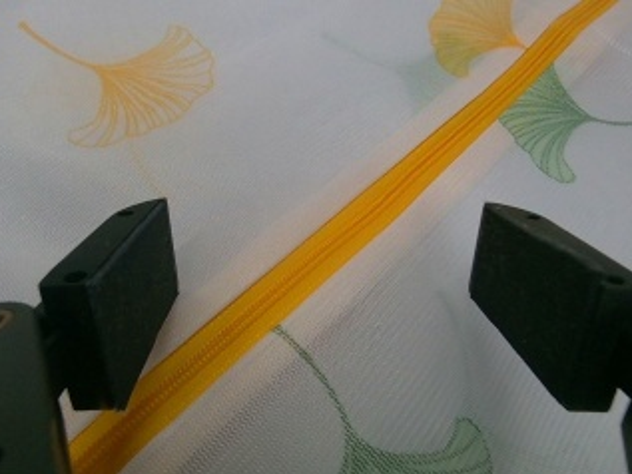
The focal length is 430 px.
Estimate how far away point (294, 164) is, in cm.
15.4
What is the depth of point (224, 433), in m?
0.113
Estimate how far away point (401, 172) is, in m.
0.156
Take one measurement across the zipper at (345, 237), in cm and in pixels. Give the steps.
Physical size: about 1.4 cm
Opposite edges: (329, 220), (357, 251)
Size in pixels = sqrt((357 - 329)^2 + (251 - 220)^2) = 42 px
